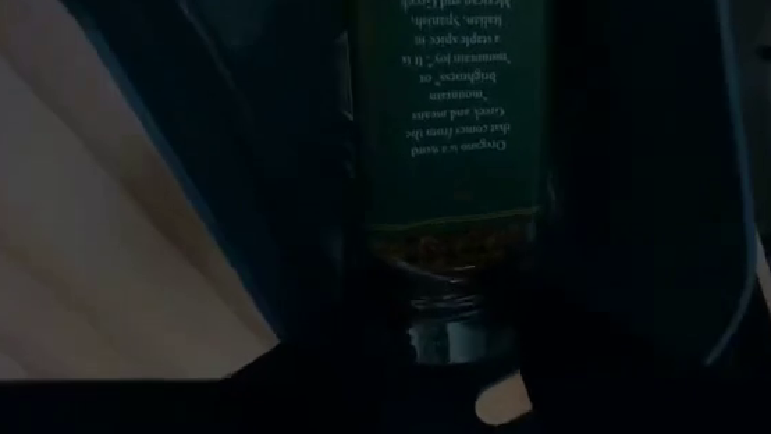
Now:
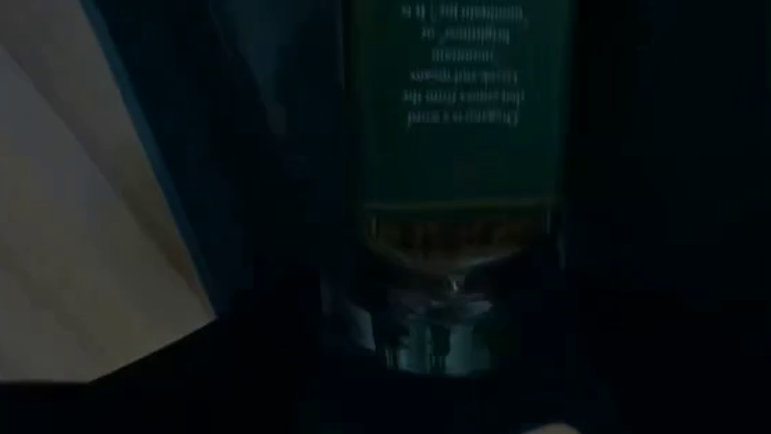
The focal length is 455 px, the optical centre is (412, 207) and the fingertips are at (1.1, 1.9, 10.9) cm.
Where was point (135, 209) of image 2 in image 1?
[138, 199]
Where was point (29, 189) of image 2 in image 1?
[33, 188]
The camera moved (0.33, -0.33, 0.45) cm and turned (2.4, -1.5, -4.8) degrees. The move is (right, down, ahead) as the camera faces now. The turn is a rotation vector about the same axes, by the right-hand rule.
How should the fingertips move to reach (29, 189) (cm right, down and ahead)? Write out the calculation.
Match in image 1: (33, 188)
Lens distortion: small
Without the rotation = (33, 188) rotated by (-2.4, 1.5, 4.8) degrees = (56, 177)
Shift in x = 56 - 29 = 27 px
Pixels from centre = 56 - 412 = -356 px
Depth = (focal length * move right - pixels from centre * move ahead) / shift = (455 * 0.33 - (-356) * 0.45) / 27 = (150.15 - (-160.2)) / 27 = 310.35 / 27 = 11.5 cm
Right of the camera = (x - centre x) * depth / focal length = (29 - 412) * 11.5 / 455 = -9.7 cm
Down from the camera = (y - centre y) * depth / focal length = (189 - 207) * 11.5 / 455 = -0.5 cm
From the fingertips = (right, down, depth) - fingertips = (-9.7, -0.5, 11.5) - (1.1, 1.9, 10.9) = (-10.8, -2.4, 0.6) cm
Would closing now pinch that exact spot? no
